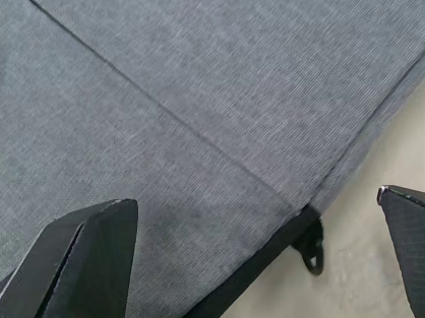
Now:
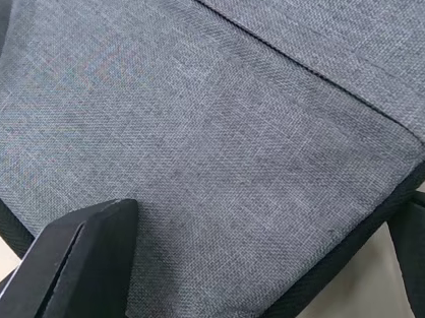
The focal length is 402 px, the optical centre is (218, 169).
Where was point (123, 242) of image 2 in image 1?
on the gripper
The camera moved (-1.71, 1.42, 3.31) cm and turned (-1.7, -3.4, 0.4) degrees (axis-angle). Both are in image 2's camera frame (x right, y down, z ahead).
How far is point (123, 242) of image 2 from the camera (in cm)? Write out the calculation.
Match in image 1: it moves with the camera, so can't triangulate
Depth by eye ≈ 8.8 cm
